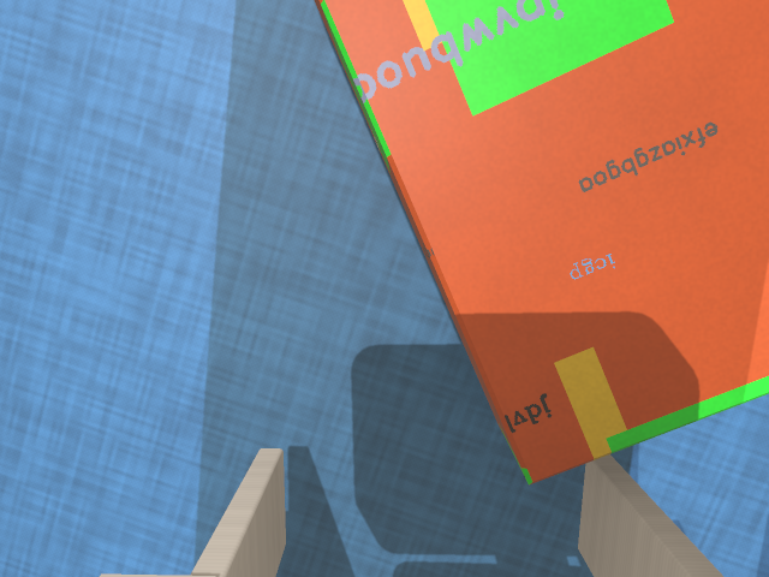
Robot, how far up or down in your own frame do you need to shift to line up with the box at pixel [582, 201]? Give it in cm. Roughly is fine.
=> Up by 6 cm
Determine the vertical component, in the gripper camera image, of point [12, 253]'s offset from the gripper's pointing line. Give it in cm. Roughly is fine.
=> Up by 5 cm
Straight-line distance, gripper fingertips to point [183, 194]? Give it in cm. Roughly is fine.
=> Approximately 9 cm
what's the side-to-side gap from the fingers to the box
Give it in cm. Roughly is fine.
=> Right by 2 cm
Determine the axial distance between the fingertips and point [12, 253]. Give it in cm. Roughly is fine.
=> Approximately 2 cm
